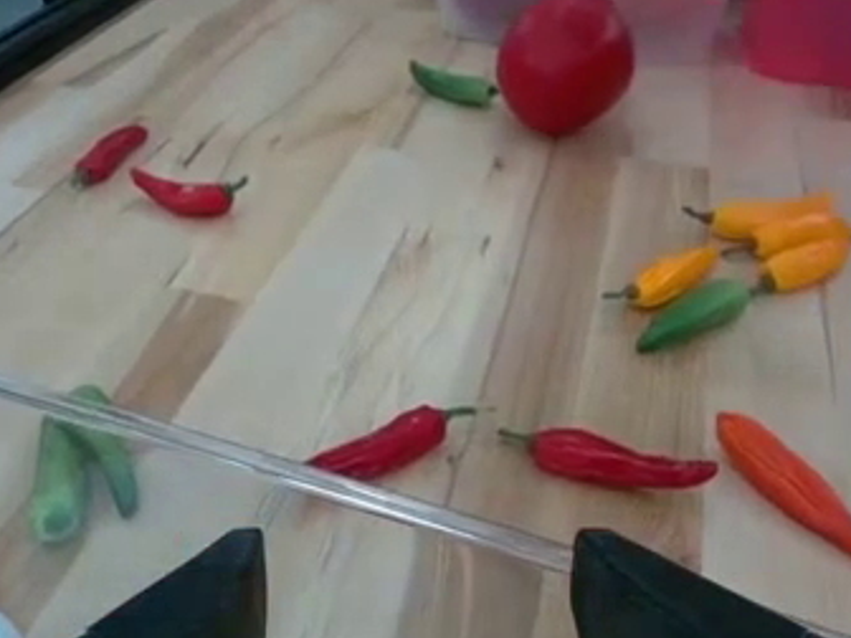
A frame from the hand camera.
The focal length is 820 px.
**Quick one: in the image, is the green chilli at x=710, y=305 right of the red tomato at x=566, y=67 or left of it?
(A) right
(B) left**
A

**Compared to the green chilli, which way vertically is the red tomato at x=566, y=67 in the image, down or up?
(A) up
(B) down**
A

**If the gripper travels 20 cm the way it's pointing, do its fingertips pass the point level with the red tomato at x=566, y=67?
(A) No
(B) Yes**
A

